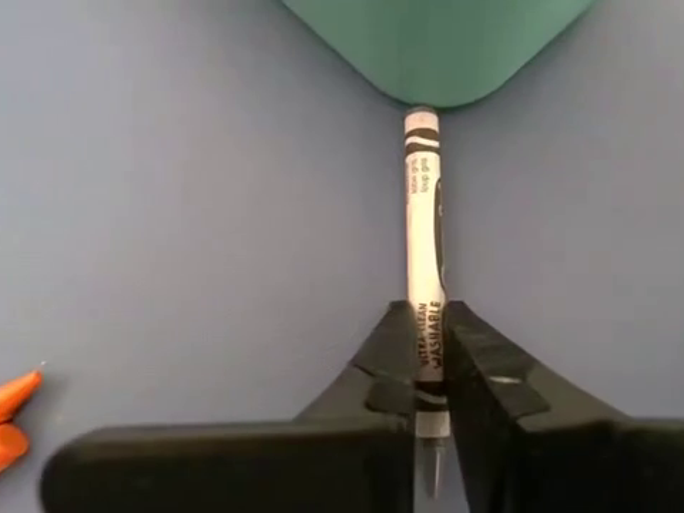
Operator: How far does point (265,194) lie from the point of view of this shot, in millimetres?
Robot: approximately 113 mm
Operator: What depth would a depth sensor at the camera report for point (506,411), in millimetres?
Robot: approximately 60 mm
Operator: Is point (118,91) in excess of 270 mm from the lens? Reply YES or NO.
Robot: NO
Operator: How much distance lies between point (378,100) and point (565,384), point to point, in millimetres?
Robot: approximately 80 mm
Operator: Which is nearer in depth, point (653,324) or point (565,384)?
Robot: point (565,384)
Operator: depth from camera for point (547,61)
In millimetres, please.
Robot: approximately 114 mm
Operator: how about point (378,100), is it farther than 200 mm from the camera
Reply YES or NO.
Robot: NO
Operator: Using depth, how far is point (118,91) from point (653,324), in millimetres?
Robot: approximately 141 mm
